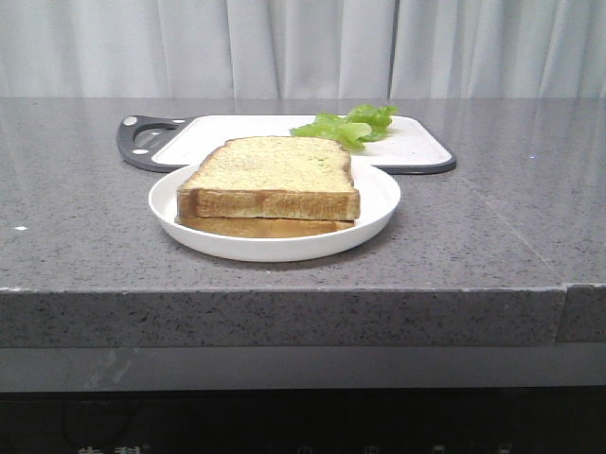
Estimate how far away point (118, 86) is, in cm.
85.4
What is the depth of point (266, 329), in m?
0.270
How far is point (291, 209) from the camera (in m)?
0.289
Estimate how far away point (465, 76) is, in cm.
85.7
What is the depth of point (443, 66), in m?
0.844
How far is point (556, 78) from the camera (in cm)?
83.5
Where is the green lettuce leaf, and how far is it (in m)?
(370, 122), 0.537 m
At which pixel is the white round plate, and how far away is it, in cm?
(379, 195), 37.2 cm
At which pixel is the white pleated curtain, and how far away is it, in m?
(49, 48), 0.819 m
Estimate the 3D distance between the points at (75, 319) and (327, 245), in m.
0.150
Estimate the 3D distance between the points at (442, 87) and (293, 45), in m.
0.283
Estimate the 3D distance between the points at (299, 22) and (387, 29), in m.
0.152
